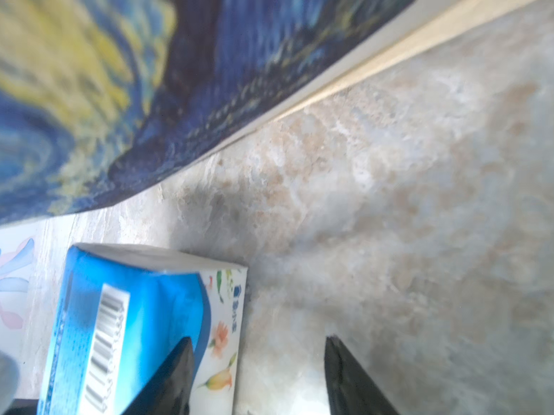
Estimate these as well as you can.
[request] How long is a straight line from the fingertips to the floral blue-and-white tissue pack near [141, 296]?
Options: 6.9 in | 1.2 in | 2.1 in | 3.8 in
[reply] 2.1 in
